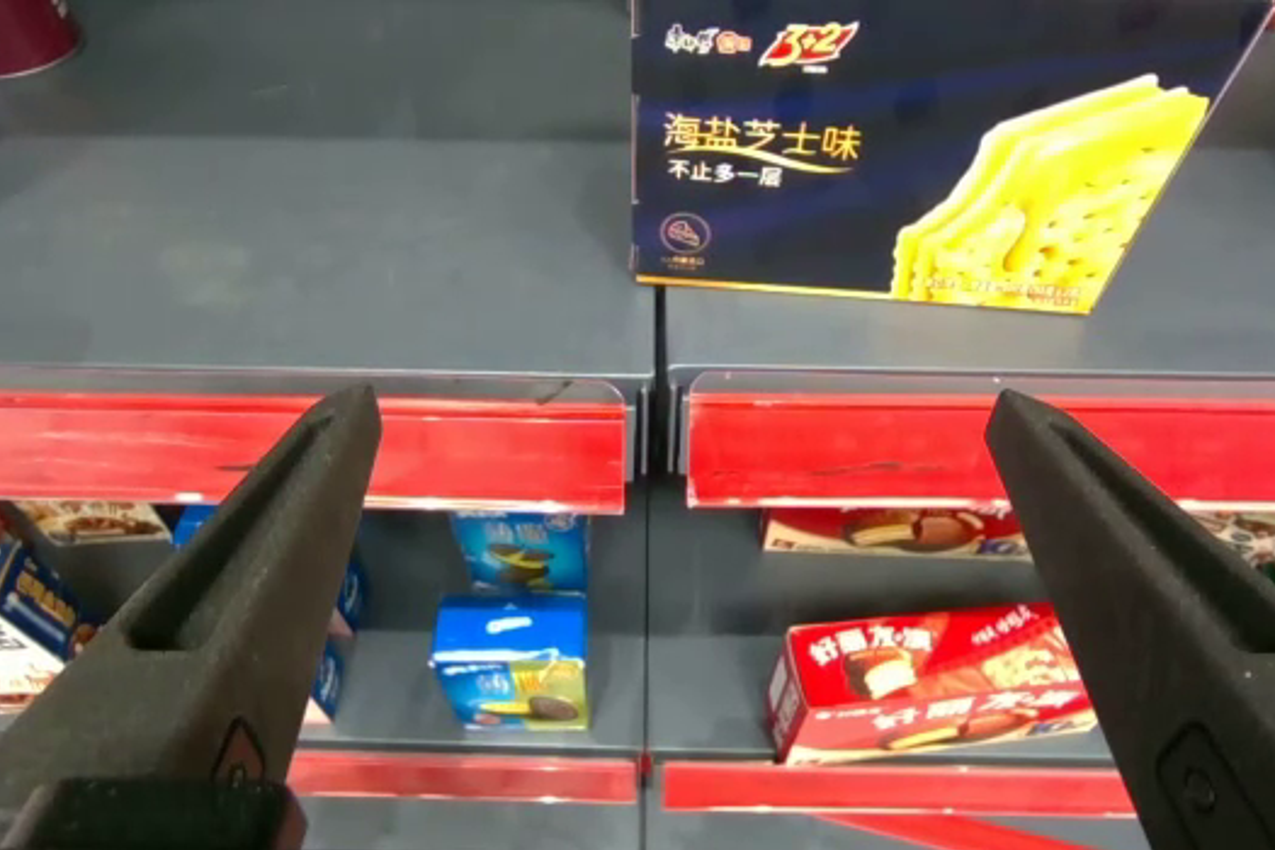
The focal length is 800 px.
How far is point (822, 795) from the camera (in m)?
0.586
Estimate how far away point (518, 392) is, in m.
0.262
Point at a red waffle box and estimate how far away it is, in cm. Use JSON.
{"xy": [897, 683], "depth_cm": 50.4}
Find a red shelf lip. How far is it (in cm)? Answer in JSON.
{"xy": [525, 452], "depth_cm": 26.3}
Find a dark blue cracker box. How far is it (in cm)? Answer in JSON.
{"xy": [508, 644], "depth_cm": 50.2}
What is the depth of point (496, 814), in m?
0.608
